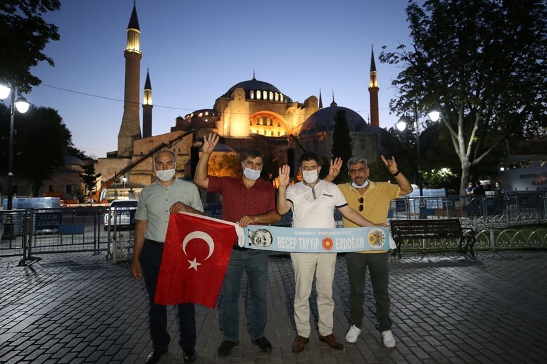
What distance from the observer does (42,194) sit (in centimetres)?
5804

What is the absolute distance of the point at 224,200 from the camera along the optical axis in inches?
167

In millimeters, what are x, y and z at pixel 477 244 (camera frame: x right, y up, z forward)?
(6388, -1943, 10848)

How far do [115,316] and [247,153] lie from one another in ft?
11.3

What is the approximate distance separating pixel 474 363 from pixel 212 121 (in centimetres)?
7027

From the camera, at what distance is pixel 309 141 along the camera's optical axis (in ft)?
195

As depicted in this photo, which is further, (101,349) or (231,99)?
(231,99)

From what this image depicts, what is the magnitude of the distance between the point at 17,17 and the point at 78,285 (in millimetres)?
9672

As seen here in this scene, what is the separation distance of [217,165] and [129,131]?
76.3 feet

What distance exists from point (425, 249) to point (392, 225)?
148 cm

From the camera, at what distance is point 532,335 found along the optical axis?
429cm

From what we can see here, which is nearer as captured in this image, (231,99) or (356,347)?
(356,347)

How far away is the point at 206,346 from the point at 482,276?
5941mm

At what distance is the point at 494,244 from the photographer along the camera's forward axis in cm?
1025

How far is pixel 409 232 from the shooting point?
9535 millimetres

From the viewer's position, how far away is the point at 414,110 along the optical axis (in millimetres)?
20361

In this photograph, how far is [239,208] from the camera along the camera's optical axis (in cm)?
417

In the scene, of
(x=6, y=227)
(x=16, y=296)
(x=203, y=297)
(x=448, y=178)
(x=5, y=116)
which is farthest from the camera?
(x=5, y=116)

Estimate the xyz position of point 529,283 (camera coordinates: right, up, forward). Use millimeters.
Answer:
(4913, -1947, 6648)

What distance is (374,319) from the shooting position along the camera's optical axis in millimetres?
5079

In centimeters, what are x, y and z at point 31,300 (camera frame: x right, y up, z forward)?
(-427, -209, 648)

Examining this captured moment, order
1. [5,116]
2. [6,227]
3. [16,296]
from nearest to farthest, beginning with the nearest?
1. [16,296]
2. [6,227]
3. [5,116]

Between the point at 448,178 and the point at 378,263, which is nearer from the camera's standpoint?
the point at 378,263
